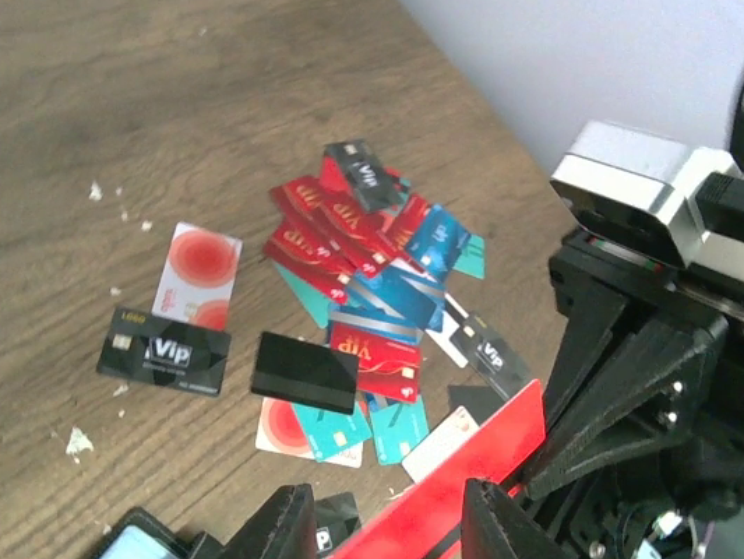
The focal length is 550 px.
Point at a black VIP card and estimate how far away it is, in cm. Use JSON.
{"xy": [150, 350], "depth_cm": 39.6}
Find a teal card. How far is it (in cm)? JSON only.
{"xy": [398, 424], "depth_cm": 46.6}
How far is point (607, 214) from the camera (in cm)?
17.5
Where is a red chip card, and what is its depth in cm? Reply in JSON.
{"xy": [401, 548], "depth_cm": 16.4}
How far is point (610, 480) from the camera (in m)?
0.52
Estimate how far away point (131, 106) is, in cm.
47.2
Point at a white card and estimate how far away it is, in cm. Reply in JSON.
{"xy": [439, 440], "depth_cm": 47.6}
